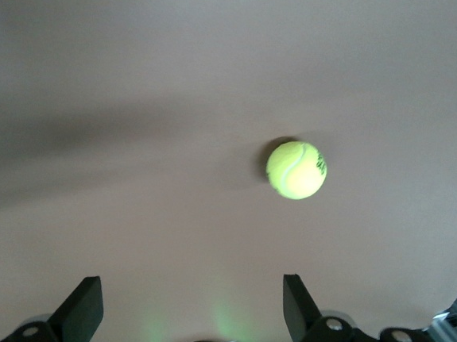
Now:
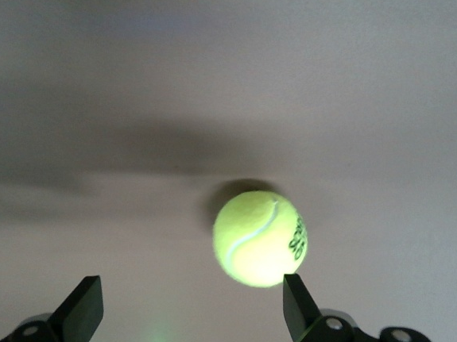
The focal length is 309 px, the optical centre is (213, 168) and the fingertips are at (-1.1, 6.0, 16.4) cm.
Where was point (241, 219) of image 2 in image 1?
[285, 157]
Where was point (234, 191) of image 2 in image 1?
[275, 145]
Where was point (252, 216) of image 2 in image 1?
[291, 153]
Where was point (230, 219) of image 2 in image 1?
[278, 159]
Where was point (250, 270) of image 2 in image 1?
[297, 186]
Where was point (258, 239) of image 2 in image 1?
[299, 165]
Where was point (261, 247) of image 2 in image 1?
[301, 169]
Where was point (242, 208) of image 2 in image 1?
[283, 151]
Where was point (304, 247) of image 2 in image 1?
[325, 167]
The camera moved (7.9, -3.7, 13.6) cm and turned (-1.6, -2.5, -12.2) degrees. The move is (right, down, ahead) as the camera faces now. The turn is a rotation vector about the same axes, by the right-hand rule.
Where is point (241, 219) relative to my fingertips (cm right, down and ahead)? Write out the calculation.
Match in image 1: (285, 157)
Lens distortion: small
Corrected for the turn = (285, 157) rotated by (1.6, 2.5, 12.2) degrees = (301, 165)
Shift in x = 301 - 241 = 60 px
Pixels from centre = 301 - 213 = 88 px
Depth = (focal length · move right - pixels from centre · move ahead) / shift = (309 · 7.9 - 88 · 13.6) / 60 = (2441.1 - 1196.8) / 60 = 1244.3 / 60 = 20.7 cm
Right of the camera = (x - centre x) · depth / focal length = (241 - 213) · 20.7 / 309 = 1.9 cm
Down from the camera = (y - centre y) · depth / focal length = (219 - 168) · 20.7 / 309 = 3.4 cm
From the fingertips = (right, down, depth) - fingertips = (1.9, 3.4, 20.7) - (-1.1, 6.0, 16.4) = (3.0, -2.6, 4.3) cm
Between the fingers? no
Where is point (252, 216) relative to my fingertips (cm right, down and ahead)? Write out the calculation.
Match in image 1: (291, 153)
Lens distortion: small
Corrected for the turn = (291, 153) rotated by (1.6, 2.5, 12.2) degrees = (308, 163)
Shift in x = 308 - 252 = 56 px
Pixels from centre = 308 - 213 = 95 px
Depth = (focal length · move right - pixels from centre · move ahead) / shift = (309 · 7.9 - 95 · 13.6) / 56 = (2441.1 - 1292) / 56 = 1149.1 / 56 = 20.5 cm
Right of the camera = (x - centre x) · depth / focal length = (252 - 213) · 20.5 / 309 = 2.6 cm
Down from the camera = (y - centre y) · depth / focal length = (216 - 168) · 20.5 / 309 = 3.2 cm
From the fingertips = (right, down, depth) - fingertips = (2.6, 3.2, 20.5) - (-1.1, 6.0, 16.4) = (3.7, -2.8, 4.1) cm
Between the fingers? no
